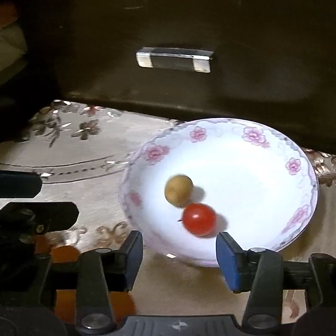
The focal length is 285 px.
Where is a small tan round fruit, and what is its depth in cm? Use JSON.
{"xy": [178, 190], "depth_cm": 25.4}
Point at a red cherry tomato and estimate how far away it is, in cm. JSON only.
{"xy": [199, 219], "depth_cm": 22.6}
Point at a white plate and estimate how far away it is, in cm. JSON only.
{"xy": [260, 133], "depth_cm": 29.5}
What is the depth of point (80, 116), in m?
0.398
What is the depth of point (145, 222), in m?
0.236
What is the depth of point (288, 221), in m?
0.224
